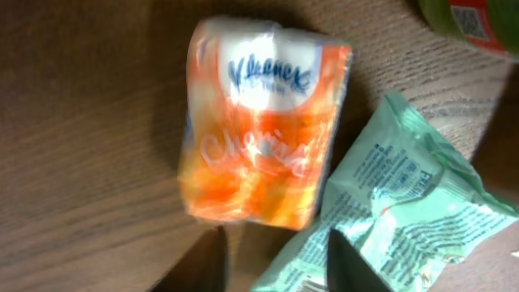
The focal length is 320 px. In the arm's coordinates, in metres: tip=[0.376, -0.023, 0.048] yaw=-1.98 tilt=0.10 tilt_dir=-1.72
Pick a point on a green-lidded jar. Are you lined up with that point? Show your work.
Green-lidded jar: pixel (502, 2)
Where the gripper would land: (262, 210)
Offset right in the picture: about 0.060 m
Offset up in the picture: about 0.068 m
Picture right, in the arm's axes = (cos(yaw), sin(yaw)) = (cos(-1.98), sin(-1.98)) = (-0.398, -0.917)
Picture up, in the arm's axes = (-sin(yaw), cos(yaw)) = (0.917, -0.398)
Move = offset right * picture right + offset up * picture up = 0.060 * (-0.398, -0.917) + 0.068 * (0.917, -0.398) = (0.038, -0.082) m
New position = tip + move = (0.376, -0.023) + (0.038, -0.082) = (0.414, -0.105) m
Distance to move = sqrt(0.038^2 + (-0.082)^2) = 0.090 m
Lined up (within 0.02 m)? 0.090 >= 0.02, so no
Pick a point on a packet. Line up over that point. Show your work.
Packet: pixel (267, 70)
Where the gripper would land: (262, 210)
Offset right in the picture: about 0.001 m
Offset up in the picture: about 0.050 m
Picture right, in the arm's axes = (cos(yaw), sin(yaw)) = (cos(-1.98), sin(-1.98)) = (-0.398, -0.917)
Picture up, in the arm's axes = (-sin(yaw), cos(yaw)) = (0.917, -0.398)
Move = offset right * picture right + offset up * picture up = 0.001 * (-0.398, -0.917) + 0.050 * (0.917, -0.398) = (0.045, -0.021) m
New position = tip + move = (0.376, -0.023) + (0.045, -0.021) = (0.421, -0.044) m
Distance to move = sqrt(0.045^2 + (-0.021)^2) = 0.050 m
Lined up to begin with (within 0.02 m)? 0.050 >= 0.02, so no
